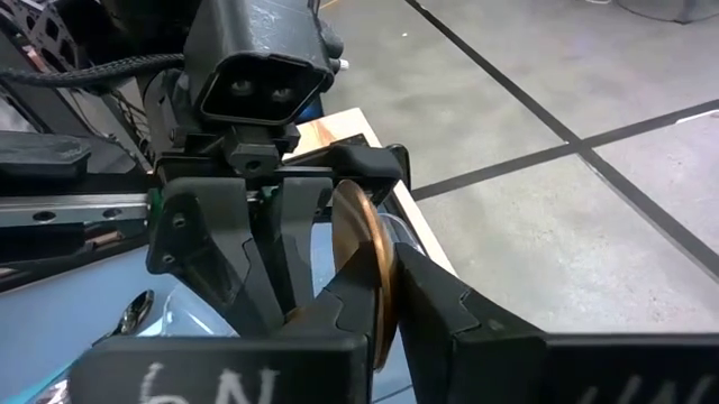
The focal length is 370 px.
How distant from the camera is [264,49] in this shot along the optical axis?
0.432 ft

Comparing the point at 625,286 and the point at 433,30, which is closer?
the point at 625,286

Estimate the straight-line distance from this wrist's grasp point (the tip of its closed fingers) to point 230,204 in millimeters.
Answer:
75

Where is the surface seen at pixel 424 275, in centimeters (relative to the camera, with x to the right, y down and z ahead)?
(1.5, 1.7, 8.2)

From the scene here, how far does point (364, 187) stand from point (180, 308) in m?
0.377

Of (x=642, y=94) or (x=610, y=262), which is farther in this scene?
(x=642, y=94)

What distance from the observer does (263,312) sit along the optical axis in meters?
0.140

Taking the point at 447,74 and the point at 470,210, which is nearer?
the point at 470,210

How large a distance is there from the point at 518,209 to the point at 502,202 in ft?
0.226

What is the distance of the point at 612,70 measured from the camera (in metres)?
2.081

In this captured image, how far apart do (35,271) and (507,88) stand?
2.208m

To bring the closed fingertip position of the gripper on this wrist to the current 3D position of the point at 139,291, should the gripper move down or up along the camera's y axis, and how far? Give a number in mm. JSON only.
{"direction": "down", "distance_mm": 109}

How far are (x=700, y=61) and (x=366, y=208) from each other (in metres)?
2.790

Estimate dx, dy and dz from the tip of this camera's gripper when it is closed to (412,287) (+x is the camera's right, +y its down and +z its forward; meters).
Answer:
(0.002, 0.002, -0.027)

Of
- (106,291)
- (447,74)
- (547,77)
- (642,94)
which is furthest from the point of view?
(447,74)

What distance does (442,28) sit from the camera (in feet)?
9.032

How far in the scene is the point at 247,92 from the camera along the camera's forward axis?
147 mm

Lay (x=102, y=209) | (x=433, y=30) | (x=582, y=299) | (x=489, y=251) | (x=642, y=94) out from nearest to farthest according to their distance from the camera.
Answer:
1. (x=102, y=209)
2. (x=582, y=299)
3. (x=489, y=251)
4. (x=642, y=94)
5. (x=433, y=30)

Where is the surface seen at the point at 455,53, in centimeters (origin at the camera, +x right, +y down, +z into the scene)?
(66.7, -98.9, 247.2)

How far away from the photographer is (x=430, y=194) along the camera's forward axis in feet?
5.416

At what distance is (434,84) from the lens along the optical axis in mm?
2253

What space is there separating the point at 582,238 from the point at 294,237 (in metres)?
1.517

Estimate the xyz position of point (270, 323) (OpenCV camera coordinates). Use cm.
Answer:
(-3.3, 4.8, 13.9)

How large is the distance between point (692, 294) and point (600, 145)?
0.762 meters

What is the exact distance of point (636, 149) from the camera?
64.86 inches

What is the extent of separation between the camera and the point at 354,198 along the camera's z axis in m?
0.107

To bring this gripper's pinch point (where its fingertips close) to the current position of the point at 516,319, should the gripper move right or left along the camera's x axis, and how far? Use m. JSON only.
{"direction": "right", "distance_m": 0.017}
